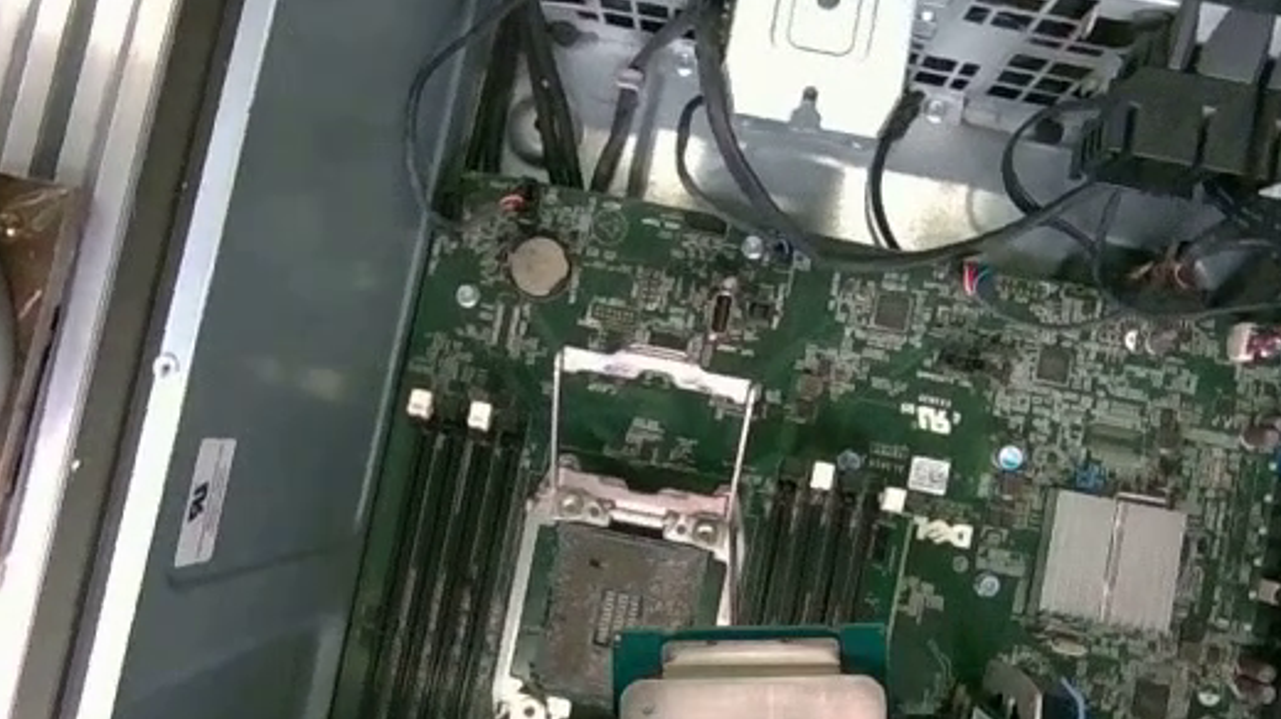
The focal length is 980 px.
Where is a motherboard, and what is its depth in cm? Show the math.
Position in the image: (666, 424)
Endpoints: (375, 497), (1264, 662)
Size in pixels = sqrt((1264 - 375)^2 + (662 - 497)^2) = 904 px
Physical size ≈ 30.6 cm
Depth = focal length * physical size / size in pixels = 980 * 30.6 / 904 = 33.2 cm
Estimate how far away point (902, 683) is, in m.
0.330
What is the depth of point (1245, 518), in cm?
33.1
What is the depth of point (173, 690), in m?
0.231
